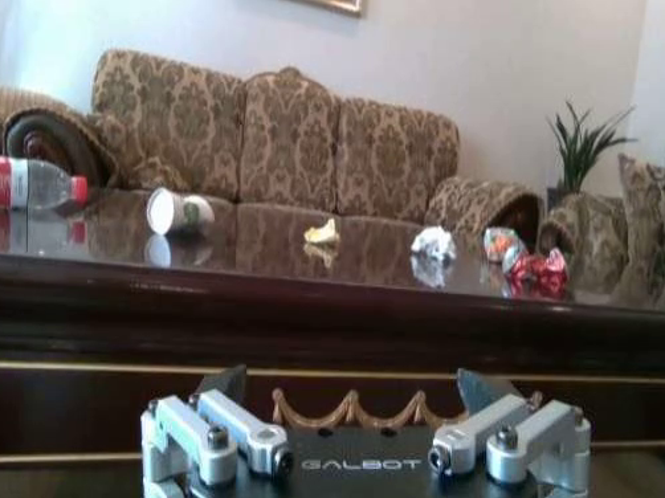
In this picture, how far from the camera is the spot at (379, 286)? ~0.60 metres
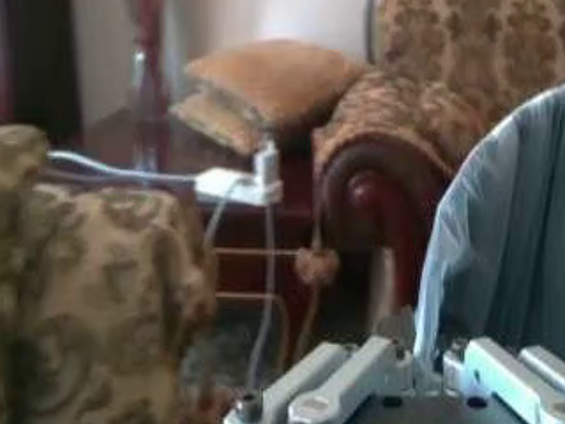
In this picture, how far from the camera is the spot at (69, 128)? ~2.28 metres
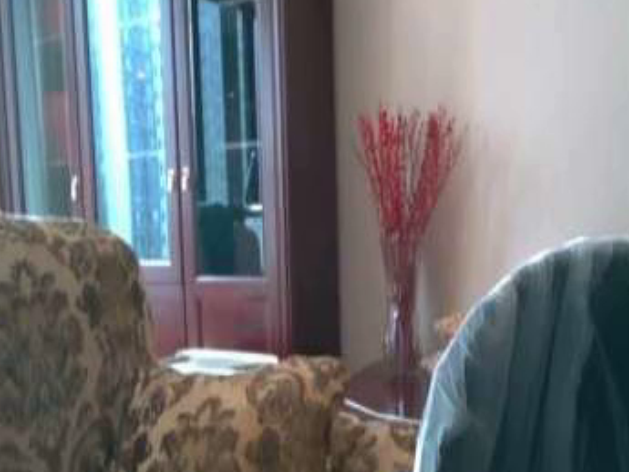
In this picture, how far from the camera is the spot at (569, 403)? ~0.22 metres
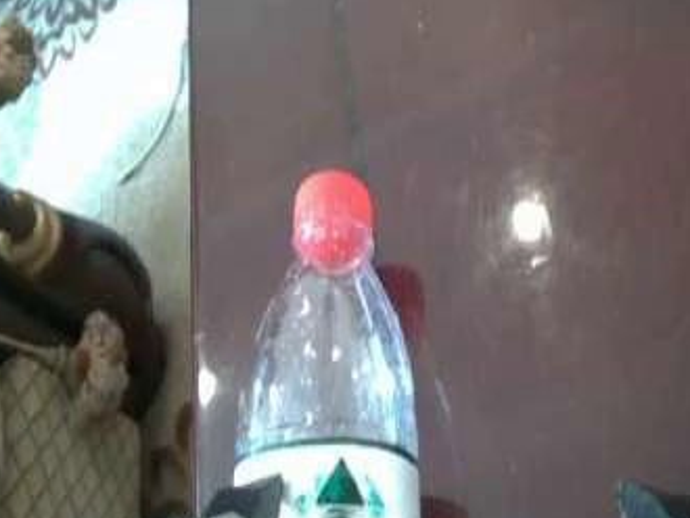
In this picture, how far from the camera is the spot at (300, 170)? ~0.34 metres
